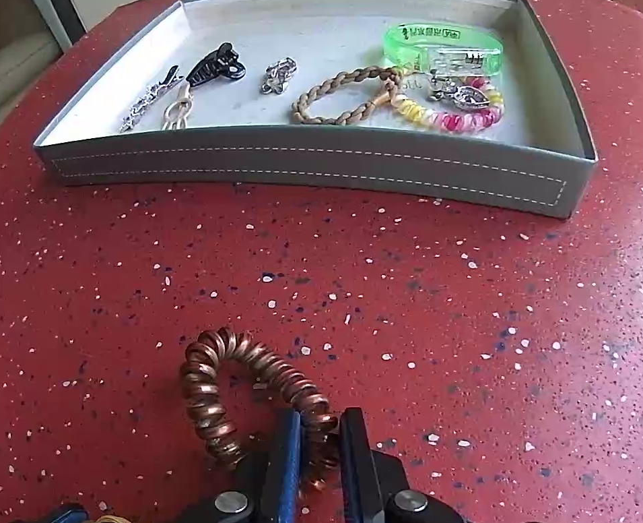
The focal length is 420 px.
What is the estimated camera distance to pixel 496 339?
137 millimetres

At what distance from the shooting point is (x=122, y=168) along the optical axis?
0.655 ft

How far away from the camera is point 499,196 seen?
0.530ft

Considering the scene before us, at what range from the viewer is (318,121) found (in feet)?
0.650

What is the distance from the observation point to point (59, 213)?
21.1 cm

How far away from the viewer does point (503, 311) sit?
0.469 ft

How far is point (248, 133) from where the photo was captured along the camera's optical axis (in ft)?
0.538

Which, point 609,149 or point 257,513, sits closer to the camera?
point 257,513

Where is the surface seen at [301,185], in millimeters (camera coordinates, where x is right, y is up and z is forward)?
(-9, 35, 189)

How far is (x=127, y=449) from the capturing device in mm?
129

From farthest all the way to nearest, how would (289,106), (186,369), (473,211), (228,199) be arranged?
(289,106) > (228,199) > (473,211) > (186,369)

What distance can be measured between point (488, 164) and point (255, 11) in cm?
26.4

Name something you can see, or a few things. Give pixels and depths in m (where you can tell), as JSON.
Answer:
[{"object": "braided bracelet", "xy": [341, 94]}, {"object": "pink-yellow tie", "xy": [450, 120]}, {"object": "green bracelet", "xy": [442, 46]}, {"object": "grey tray", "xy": [314, 168], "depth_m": 0.176}, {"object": "copper spiral hair tie", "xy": [219, 377]}]

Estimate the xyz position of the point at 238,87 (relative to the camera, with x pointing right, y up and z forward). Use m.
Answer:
(-0.052, 0.111, 0.244)

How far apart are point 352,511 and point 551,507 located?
81mm

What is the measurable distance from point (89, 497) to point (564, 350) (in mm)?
187

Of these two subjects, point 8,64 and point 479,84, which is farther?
point 8,64

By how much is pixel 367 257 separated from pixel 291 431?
0.081 meters
